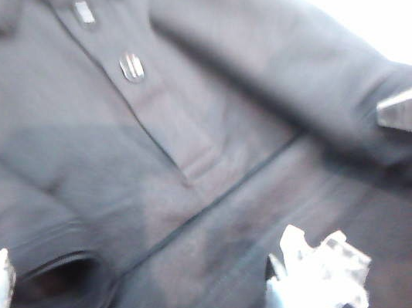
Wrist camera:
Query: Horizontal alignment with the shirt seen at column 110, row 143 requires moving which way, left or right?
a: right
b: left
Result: b: left
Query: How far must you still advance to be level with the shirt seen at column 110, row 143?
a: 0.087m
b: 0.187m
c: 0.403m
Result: a: 0.087m
